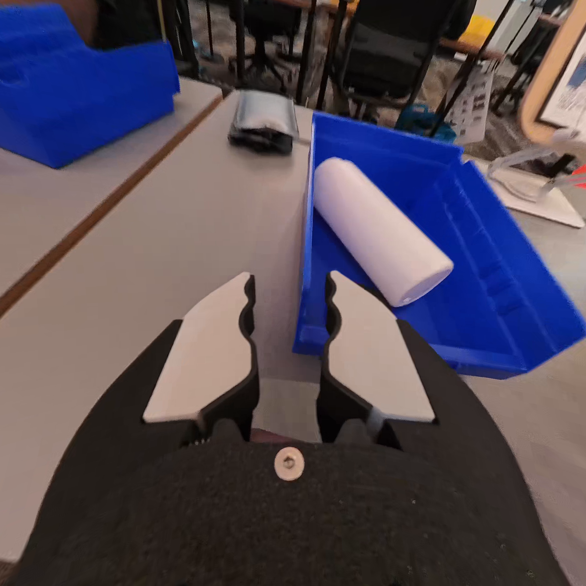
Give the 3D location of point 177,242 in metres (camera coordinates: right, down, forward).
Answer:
(-0.135, -0.059, 0.288)

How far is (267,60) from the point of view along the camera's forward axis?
2285mm

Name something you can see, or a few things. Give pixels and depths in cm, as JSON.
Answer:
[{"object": "dark grey pouch", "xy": [265, 123], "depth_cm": 41.9}, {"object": "white bottle", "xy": [377, 228], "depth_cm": 26.0}, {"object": "blue bin", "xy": [513, 285], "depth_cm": 23.0}]

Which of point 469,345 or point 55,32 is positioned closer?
point 469,345

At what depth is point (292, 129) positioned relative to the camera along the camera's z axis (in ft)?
1.43

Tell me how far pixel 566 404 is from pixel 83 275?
0.51m

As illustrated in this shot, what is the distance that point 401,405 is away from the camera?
64mm

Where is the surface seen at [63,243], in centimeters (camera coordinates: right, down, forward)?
(-25.4, -5.5, 27.3)

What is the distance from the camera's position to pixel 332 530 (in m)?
0.04

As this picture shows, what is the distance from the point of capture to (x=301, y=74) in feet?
6.66

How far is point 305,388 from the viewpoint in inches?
8.64

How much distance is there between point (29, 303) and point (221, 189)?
0.25 metres

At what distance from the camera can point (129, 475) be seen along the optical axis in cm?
5.1

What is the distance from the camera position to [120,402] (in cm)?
6.4

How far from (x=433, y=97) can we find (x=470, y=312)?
4.20 meters

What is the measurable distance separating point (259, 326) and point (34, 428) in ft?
0.58

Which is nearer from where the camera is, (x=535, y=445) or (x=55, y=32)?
(x=535, y=445)

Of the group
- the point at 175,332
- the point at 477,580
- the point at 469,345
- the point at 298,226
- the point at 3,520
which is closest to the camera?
the point at 477,580
